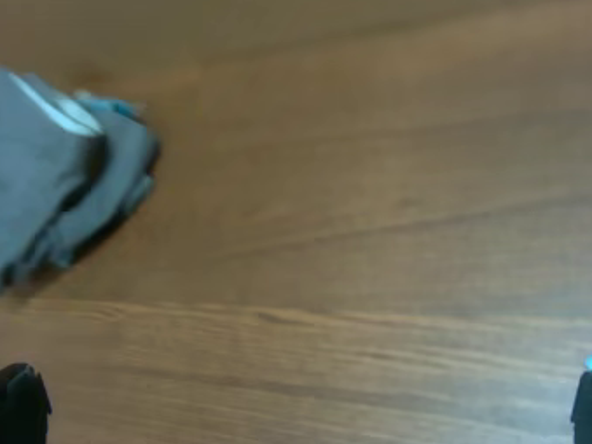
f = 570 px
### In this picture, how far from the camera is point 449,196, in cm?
56 cm

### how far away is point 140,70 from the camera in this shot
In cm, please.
88 cm

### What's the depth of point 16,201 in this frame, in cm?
69 cm

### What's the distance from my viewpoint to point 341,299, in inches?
22 in

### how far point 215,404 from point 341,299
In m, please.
0.16 m

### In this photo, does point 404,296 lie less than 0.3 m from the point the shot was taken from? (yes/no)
no

